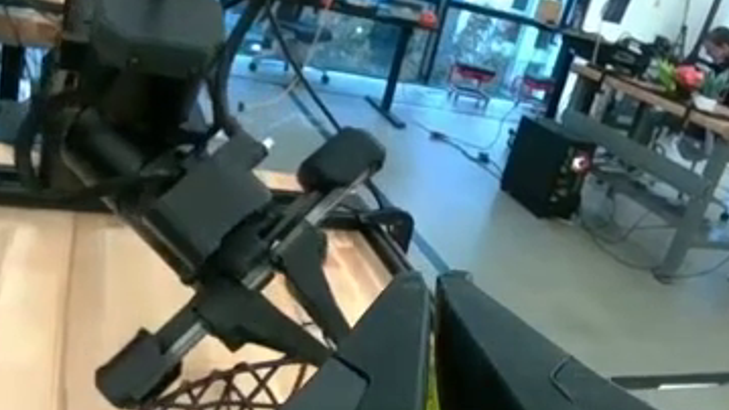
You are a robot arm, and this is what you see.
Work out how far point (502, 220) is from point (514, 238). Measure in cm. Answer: around 21.6 cm
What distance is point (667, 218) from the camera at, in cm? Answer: around 331.8 cm
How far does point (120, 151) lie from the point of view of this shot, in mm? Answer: around 349 mm
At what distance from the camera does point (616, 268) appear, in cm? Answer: around 311.6 cm
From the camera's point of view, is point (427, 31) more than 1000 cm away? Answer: no
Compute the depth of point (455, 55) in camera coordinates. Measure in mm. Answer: around 4968 mm
